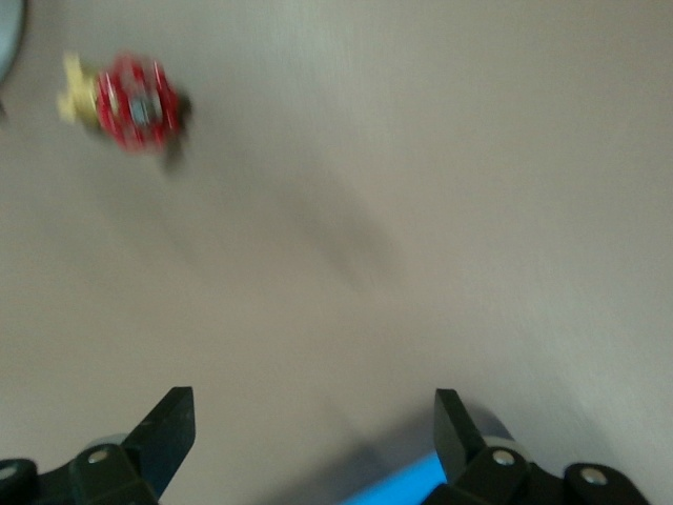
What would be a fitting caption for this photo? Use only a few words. Gripper above a pale surface
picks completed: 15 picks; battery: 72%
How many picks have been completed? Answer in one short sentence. 15 picks have been completed.
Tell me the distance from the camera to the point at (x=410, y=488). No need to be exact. From the look of it, the point at (x=410, y=488) is 23 cm from the camera.
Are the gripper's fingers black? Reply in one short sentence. Yes, the gripper's fingers are black.
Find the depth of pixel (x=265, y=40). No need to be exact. From where the picture was taken, pixel (x=265, y=40) is about 25 cm away.
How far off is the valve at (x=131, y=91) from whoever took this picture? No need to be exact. From where the picture was taken, the valve at (x=131, y=91) is about 23 cm away.
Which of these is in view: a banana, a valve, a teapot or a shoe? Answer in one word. Valve
